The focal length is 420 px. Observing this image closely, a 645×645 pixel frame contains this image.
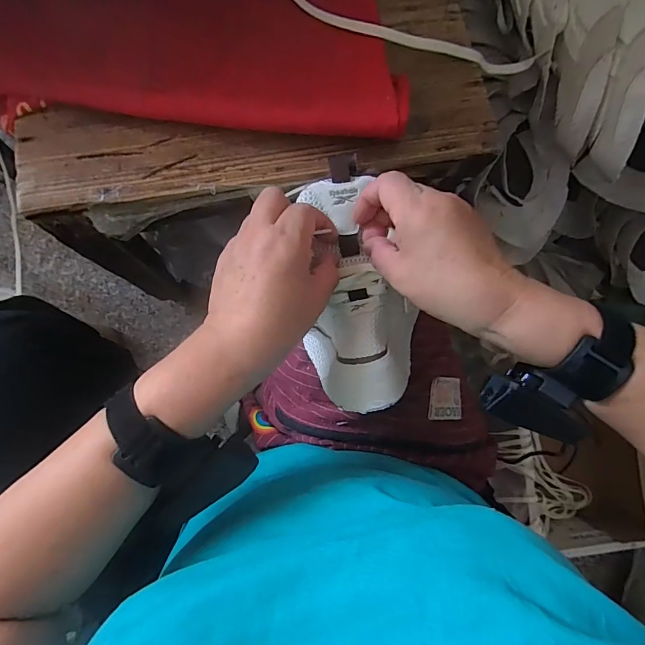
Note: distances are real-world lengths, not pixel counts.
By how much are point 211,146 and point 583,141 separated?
356mm

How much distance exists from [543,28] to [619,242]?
0.46 metres

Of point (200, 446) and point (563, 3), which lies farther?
point (563, 3)

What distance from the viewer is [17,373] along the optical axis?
32.8cm

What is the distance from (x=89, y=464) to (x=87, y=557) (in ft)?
0.19

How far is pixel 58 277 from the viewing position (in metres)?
0.79

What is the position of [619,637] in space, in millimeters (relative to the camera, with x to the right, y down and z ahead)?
(126, 134, 178)

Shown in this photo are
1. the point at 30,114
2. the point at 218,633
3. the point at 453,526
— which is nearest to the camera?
the point at 218,633

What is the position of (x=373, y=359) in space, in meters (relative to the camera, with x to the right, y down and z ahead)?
(0.038, 0.028, 0.318)

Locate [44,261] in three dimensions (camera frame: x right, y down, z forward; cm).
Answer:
(-52.3, -11.5, 78.9)

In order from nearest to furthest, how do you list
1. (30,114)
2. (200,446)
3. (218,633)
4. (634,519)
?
(218,633)
(200,446)
(30,114)
(634,519)

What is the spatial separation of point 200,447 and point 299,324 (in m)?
0.10

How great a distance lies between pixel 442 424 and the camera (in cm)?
39.2

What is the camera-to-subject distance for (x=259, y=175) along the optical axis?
0.37 m

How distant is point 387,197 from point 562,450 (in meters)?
0.72

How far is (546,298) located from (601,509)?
690 millimetres

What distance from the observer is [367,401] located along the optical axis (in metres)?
0.31

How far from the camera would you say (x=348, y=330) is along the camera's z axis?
334mm

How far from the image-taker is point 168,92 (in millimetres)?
348

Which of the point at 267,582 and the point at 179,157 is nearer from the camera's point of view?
the point at 267,582

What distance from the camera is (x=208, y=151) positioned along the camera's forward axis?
36.5cm

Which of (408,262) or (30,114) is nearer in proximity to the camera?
(408,262)

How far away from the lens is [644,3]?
0.34m
